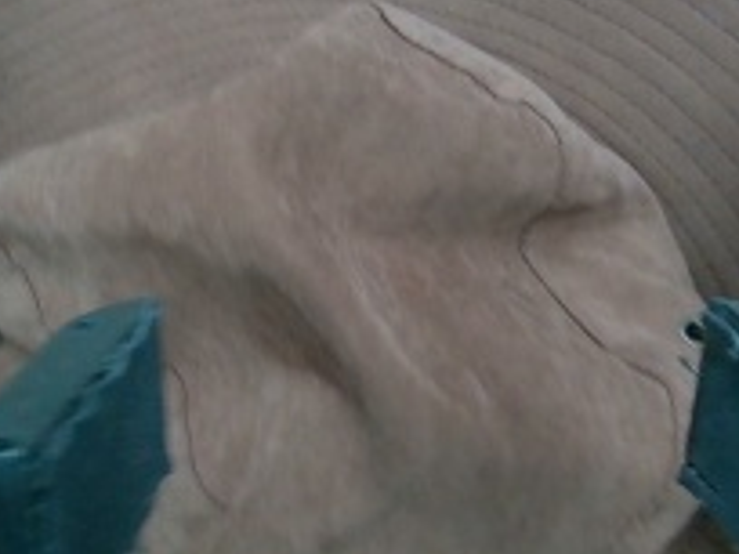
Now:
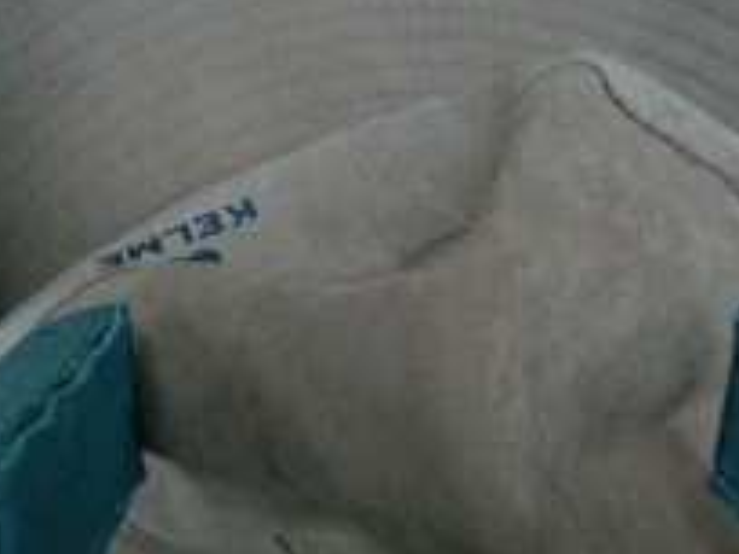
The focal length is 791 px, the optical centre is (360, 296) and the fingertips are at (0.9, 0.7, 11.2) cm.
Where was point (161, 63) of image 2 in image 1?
[91, 64]
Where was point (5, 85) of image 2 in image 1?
out of view
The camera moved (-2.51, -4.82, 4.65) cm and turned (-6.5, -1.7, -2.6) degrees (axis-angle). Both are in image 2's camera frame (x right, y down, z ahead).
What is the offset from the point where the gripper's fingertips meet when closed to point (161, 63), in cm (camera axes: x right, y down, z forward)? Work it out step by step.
In image 1: (91, 64)
Lens distortion: small
Corrected for the turn = (91, 64) rotated by (6.5, 1.7, 2.6) degrees = (119, -47)
Parallax in y = -47 - 63 = -110 px
Pixels from centre = -47 - 296 = -343 px
Depth = (focal length · move down - pixels from centre · move ahead) / parallax = (791 · (-4.82) - (-343) · 4.65) / (-110) = (-3812.62 - (-1594.95)) / (-110) = -2217.67 / (-110) = 20.2 cm
Right of the camera = (x - centre x) · depth / focal length = (161 - 360) · 20.2 / 791 = -5.1 cm
Down from the camera = (y - centre y) · depth / focal length = (63 - 296) · 20.2 / 791 = -6.0 cm
Offset = (right, down, depth) - fingertips = (-5.1, -6.0, 20.2) - (0.9, 0.7, 11.2) = (-6.0, -6.7, 9.0) cm
Would the fingertips close on that exact spot? no
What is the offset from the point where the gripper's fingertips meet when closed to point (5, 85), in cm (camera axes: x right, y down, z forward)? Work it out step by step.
In image 1: out of view, so can't triangulate
Depth ≈ 18.8 cm
Right of the camera = (x - centre x) · depth / focal length = (5 - 360) · 18.8 / 791 = -8.4 cm
Down from the camera = (y - centre y) · depth / focal length = (85 - 296) · 18.8 / 791 = -5.0 cm
Offset = (right, down, depth) - fingertips = (-8.4, -5.0, 18.8) - (0.9, 0.7, 11.2) = (-9.3, -5.7, 7.6) cm
Would the fingertips close on that exact spot? no
